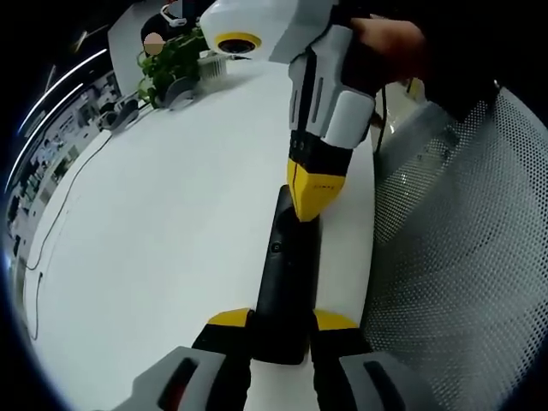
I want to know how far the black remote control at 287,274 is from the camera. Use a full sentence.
The camera is separated from the black remote control at 287,274 by 12.9 centimetres.
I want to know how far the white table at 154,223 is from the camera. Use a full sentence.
The camera is separated from the white table at 154,223 by 16.9 centimetres.
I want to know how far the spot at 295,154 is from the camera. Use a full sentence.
The camera is separated from the spot at 295,154 by 11.9 centimetres.
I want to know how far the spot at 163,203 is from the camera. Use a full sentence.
The camera is separated from the spot at 163,203 by 18.4 centimetres.
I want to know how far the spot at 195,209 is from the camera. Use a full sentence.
The camera is separated from the spot at 195,209 by 17.7 centimetres.
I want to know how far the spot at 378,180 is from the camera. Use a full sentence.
The camera is separated from the spot at 378,180 by 19.8 centimetres.
